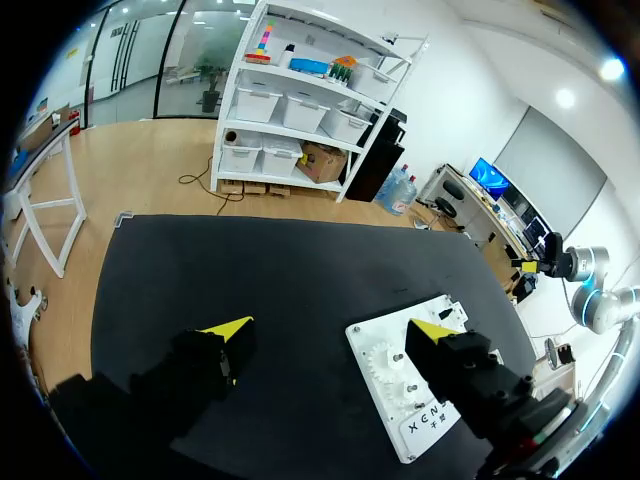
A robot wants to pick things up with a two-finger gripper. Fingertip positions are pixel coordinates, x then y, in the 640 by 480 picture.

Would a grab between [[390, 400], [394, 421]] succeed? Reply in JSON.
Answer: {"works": false, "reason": "misses"}

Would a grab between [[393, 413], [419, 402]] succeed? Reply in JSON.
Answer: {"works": true}

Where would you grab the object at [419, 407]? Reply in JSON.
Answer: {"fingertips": [[409, 396], [411, 416]]}

